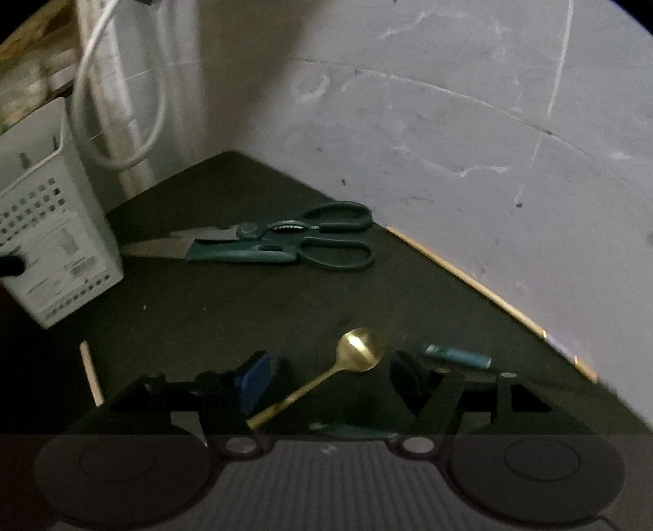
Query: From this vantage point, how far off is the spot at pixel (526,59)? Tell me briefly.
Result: I'd estimate 10.9 cm.
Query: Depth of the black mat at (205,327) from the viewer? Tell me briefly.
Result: It's 20.7 cm away.
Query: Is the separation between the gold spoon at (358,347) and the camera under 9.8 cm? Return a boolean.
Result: False
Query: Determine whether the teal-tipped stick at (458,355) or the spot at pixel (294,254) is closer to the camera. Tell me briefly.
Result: The teal-tipped stick at (458,355) is closer.
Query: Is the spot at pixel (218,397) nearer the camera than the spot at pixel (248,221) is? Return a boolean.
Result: True
